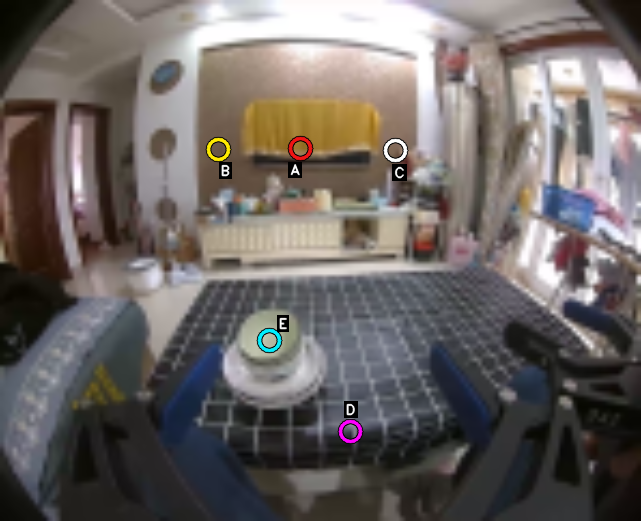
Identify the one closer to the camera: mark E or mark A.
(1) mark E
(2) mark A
1
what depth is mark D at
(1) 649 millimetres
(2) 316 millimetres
2
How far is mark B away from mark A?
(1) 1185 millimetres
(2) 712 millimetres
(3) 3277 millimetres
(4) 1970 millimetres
2
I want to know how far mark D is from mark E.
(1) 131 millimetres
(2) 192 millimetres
2
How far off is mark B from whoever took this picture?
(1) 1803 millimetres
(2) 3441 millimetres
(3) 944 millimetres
1
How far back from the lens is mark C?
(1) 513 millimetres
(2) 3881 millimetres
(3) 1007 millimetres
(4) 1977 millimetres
4
